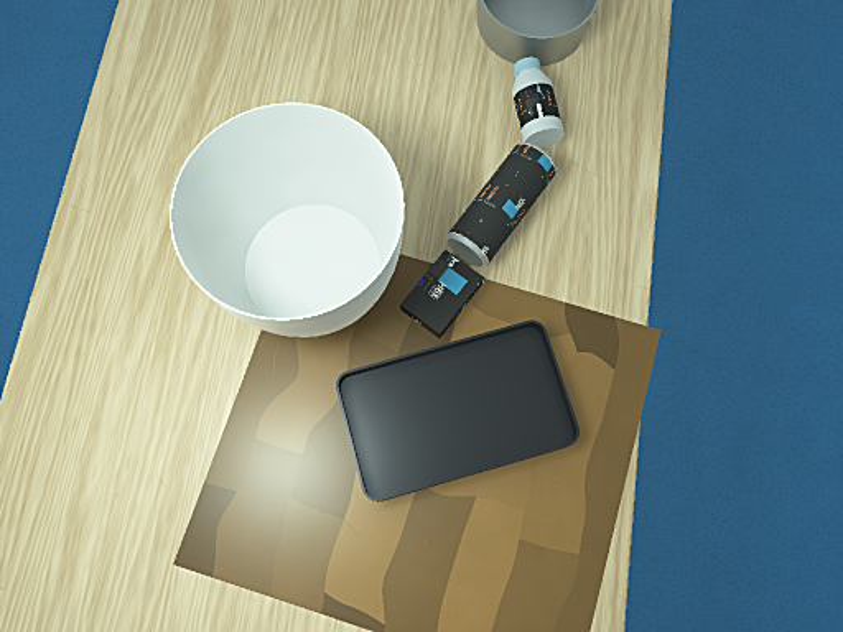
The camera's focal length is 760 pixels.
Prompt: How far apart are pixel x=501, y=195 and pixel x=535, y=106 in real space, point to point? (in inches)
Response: 4.5 inches

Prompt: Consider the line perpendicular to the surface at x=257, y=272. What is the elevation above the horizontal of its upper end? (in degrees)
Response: 90 deg

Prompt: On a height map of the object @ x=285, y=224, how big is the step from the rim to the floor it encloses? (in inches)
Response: 6.3 inches

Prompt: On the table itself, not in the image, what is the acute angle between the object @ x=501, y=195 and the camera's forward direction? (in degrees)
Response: 36 deg

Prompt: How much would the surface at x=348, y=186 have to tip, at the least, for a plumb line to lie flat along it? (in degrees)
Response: 15 deg

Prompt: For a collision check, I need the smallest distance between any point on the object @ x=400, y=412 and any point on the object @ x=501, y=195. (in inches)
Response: 2.7 inches

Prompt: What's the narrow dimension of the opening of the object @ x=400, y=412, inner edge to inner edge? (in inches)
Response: 5.0 inches

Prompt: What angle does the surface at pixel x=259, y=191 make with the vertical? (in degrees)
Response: 15 deg

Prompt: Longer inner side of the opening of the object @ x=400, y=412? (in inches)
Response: 8.5 inches

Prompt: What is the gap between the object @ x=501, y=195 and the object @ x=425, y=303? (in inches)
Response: 0.3 inches

